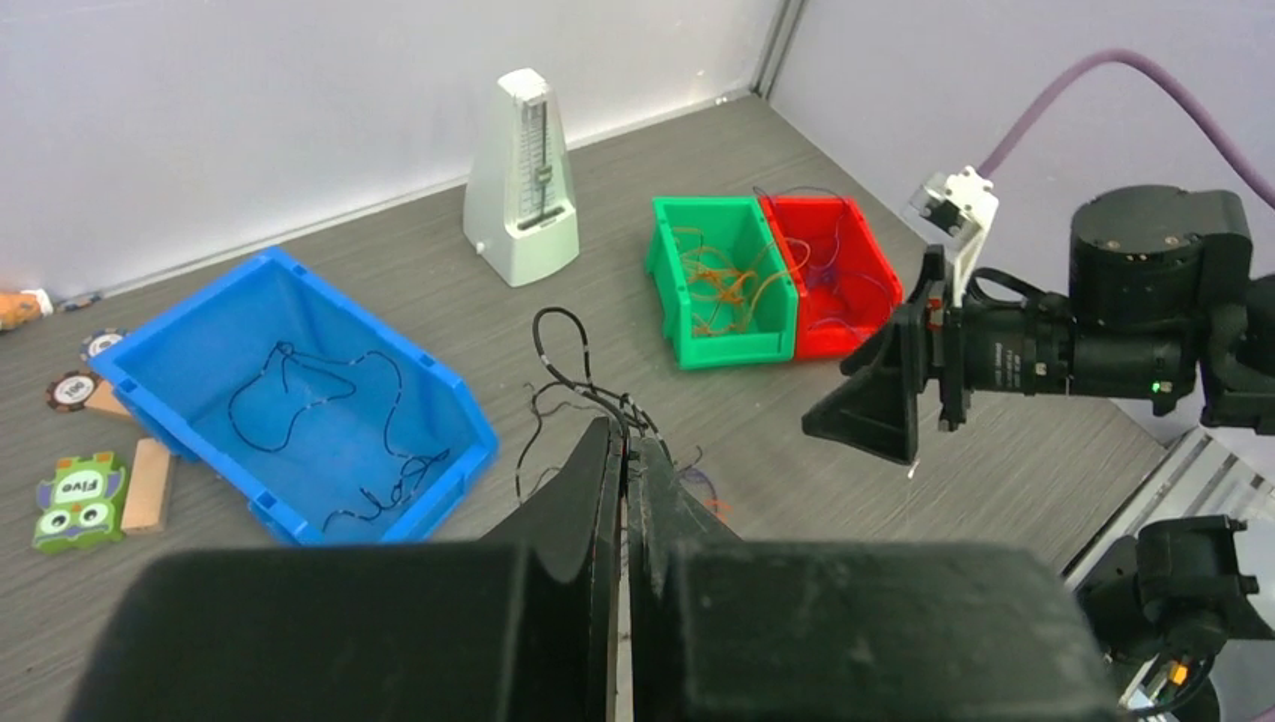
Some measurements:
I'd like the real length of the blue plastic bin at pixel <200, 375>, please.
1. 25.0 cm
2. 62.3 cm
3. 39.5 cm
1
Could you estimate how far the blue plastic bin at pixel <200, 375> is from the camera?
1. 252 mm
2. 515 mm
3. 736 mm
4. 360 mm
2
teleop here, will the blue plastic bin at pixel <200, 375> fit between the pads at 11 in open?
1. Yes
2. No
1
